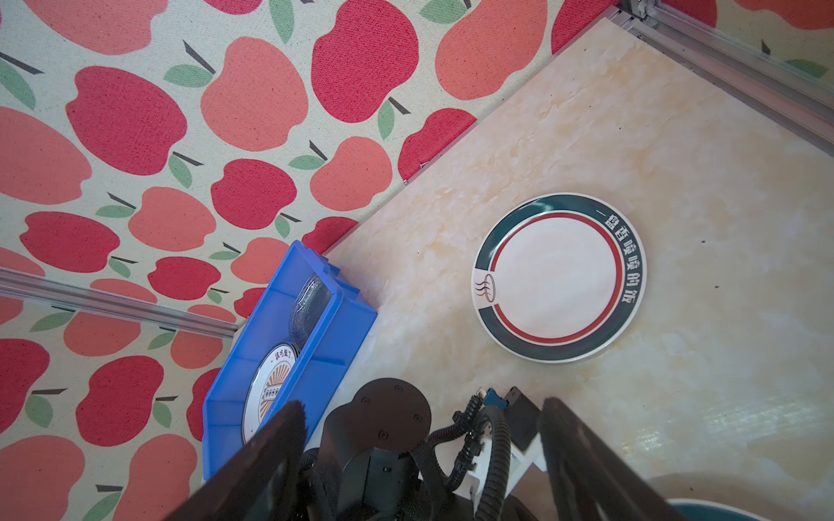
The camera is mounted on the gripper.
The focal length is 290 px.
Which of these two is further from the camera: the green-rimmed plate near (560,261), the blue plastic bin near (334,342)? The blue plastic bin.
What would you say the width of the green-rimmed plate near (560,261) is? 0.177 m.
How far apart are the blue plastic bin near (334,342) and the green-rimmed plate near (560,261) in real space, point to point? 0.342 m.
